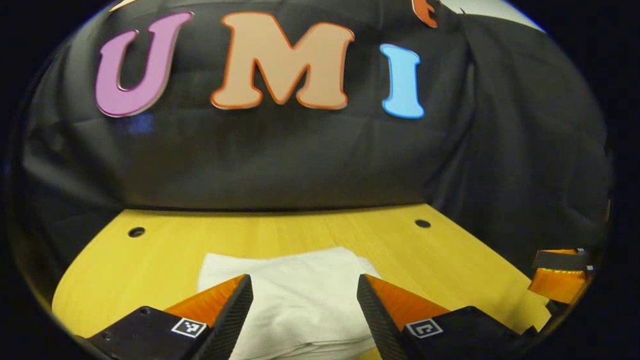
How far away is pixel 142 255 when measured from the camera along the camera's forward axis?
0.960 feet

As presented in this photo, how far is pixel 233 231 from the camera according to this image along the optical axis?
1.474 feet

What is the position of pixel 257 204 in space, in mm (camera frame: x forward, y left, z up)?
(527, 166, -74)

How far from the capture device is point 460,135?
562mm

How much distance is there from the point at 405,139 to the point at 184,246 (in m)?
0.648

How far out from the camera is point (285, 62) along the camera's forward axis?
0.383m

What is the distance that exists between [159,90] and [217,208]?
377mm

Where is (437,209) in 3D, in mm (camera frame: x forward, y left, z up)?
(663, -432, -115)

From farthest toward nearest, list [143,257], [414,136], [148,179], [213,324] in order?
[414,136]
[148,179]
[143,257]
[213,324]

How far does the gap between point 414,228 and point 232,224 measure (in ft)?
1.622

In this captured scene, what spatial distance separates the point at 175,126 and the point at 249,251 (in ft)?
1.167

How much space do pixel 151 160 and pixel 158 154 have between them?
30mm

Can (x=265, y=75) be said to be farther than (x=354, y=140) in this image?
No

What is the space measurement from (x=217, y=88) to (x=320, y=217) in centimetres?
45.2

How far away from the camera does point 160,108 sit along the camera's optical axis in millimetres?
327

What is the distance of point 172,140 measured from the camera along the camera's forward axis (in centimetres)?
37.3

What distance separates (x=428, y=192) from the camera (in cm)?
65.6

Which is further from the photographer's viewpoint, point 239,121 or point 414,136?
point 414,136

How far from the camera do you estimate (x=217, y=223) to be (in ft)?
1.538

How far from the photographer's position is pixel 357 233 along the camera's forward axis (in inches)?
19.46

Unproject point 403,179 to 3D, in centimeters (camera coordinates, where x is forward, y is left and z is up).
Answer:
(60.8, -26.0, 0.6)

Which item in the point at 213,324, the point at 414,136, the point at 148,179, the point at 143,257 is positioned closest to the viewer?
the point at 213,324

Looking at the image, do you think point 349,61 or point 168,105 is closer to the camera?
point 168,105
